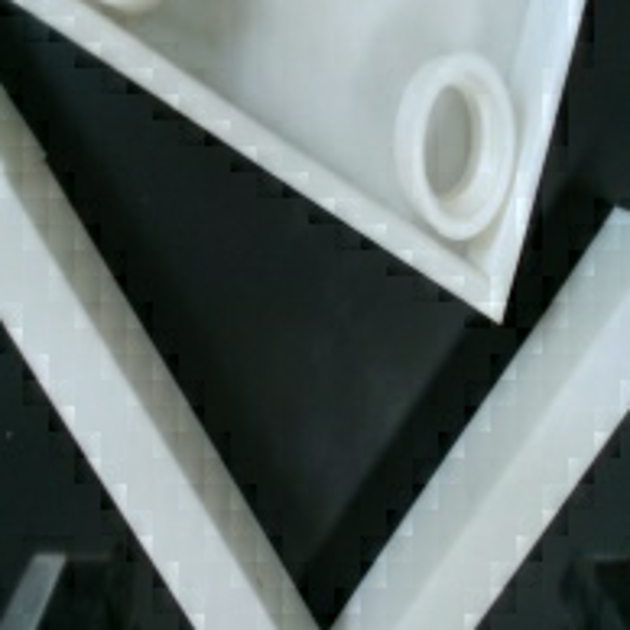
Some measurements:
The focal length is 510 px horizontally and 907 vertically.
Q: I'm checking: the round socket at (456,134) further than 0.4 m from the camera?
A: Nope.
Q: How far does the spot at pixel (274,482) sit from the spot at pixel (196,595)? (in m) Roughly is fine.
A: Approximately 0.04 m.
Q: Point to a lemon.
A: There isn't a lemon in this view.
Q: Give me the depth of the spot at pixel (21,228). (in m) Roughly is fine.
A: Looks like 0.16 m.
